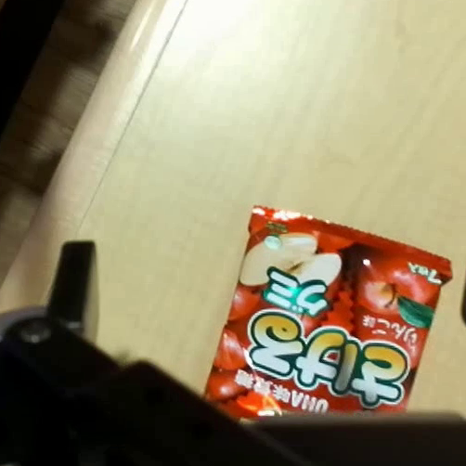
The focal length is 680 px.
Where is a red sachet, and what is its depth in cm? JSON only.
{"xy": [329, 317], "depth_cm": 32.0}
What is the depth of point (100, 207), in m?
0.34
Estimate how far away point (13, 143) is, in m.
1.14
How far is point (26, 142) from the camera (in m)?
1.14
